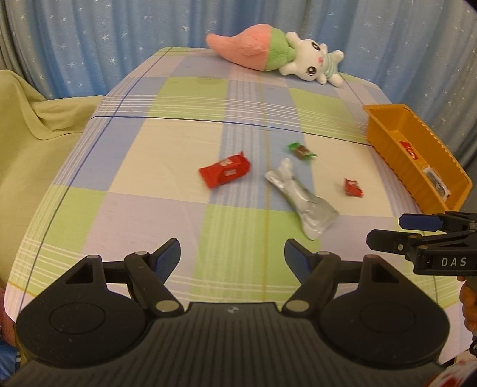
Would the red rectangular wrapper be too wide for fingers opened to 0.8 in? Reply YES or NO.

YES

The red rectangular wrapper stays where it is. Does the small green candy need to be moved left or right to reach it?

left

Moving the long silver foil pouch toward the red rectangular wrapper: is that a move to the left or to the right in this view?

left

